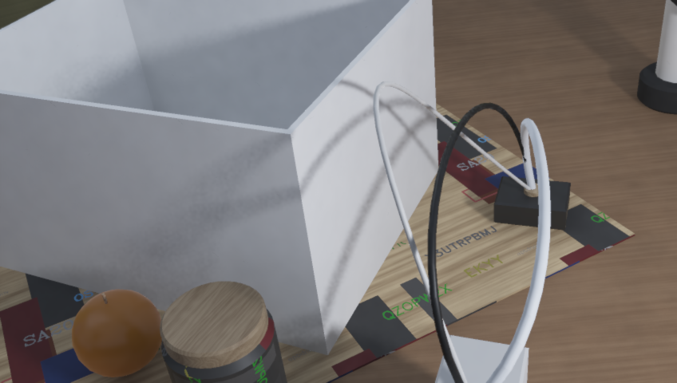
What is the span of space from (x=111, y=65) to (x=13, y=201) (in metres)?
0.26

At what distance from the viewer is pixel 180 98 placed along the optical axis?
95.2cm

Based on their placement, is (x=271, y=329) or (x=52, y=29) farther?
(x=52, y=29)

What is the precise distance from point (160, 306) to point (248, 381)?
0.21 m

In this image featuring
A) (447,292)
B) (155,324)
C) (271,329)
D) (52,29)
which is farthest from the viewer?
(52,29)

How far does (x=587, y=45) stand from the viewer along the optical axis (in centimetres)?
108.0

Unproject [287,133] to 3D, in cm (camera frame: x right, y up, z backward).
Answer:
(-3.6, 4.0, -50.9)

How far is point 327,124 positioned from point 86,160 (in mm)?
215

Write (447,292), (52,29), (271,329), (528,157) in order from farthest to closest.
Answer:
(52,29) → (528,157) → (447,292) → (271,329)

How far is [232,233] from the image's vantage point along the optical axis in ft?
1.95

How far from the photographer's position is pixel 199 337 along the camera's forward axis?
50.7cm

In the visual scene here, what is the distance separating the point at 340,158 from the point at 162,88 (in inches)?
17.49

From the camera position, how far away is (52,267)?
744 mm

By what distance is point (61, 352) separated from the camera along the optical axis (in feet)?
2.20

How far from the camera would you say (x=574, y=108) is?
93.4cm

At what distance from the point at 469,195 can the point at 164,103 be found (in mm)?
427

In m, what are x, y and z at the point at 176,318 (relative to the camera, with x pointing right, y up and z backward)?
(-0.116, -0.091, -0.526)

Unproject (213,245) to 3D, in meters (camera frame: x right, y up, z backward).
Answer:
(-0.104, -0.045, -0.613)

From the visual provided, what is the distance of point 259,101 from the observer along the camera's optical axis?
2.944 feet

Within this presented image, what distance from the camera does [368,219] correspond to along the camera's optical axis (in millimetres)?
669

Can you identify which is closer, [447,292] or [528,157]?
[447,292]

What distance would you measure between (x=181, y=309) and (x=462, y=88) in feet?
1.98
